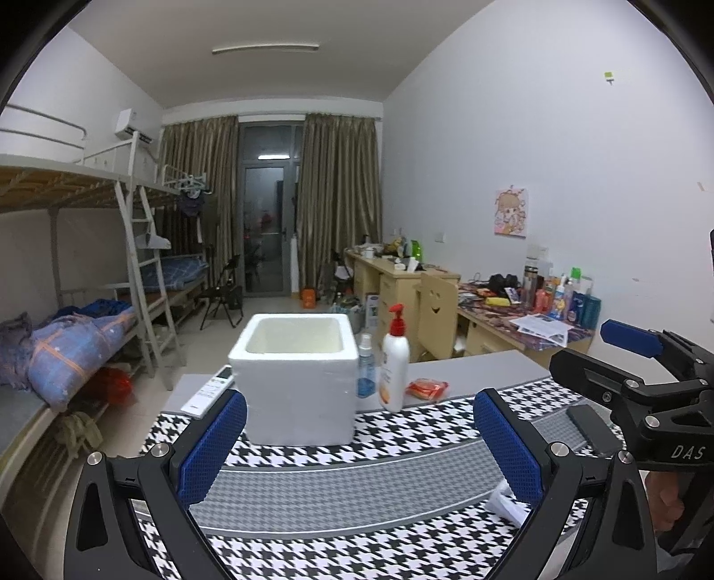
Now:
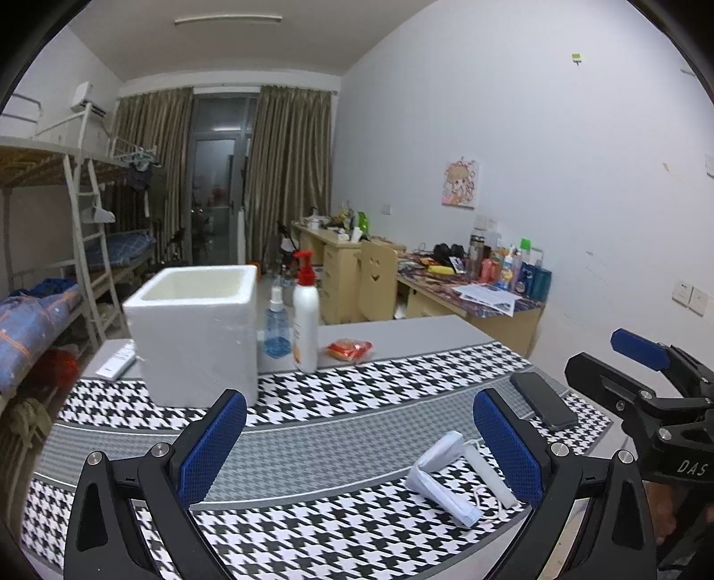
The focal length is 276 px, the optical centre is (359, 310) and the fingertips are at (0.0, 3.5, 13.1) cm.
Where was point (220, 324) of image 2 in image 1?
[331, 376]
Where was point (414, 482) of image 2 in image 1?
[494, 504]
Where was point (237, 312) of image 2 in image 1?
[347, 366]
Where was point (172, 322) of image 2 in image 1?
[281, 374]
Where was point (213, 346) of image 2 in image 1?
[320, 395]
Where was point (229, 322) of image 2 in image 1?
[340, 375]
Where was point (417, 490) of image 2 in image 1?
[494, 511]
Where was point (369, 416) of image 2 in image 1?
[452, 450]
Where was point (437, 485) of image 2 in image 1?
[513, 505]
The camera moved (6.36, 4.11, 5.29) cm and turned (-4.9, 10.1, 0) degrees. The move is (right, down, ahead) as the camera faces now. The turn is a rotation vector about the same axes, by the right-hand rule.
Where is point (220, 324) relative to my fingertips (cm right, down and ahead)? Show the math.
Match in image 1: (331, 376)
Lens distortion: too large to triangulate
Depth by eye ≈ 29.4 cm
Right of the camera ≈ -16.2 cm
Down from the camera ≈ 1.6 cm
Offset = (right, down, depth) - fingertips = (-16.2, 1.6, 29.4) - (0.0, 3.5, 13.1) = (-16.2, -1.9, 16.3) cm
If I closed now, would that point be between the fingertips? no
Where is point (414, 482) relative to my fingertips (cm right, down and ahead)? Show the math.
Match in image 1: (494, 504)
Lens distortion: too large to triangulate
Depth by eye ≈ 23.8 cm
Right of the camera ≈ 5.7 cm
Down from the camera ≈ 17.6 cm
Offset = (right, down, depth) - fingertips = (5.7, 17.6, 23.8) - (0.0, 3.5, 13.1) = (5.7, 14.1, 10.7) cm
If I closed now, would that point be between the fingertips? no
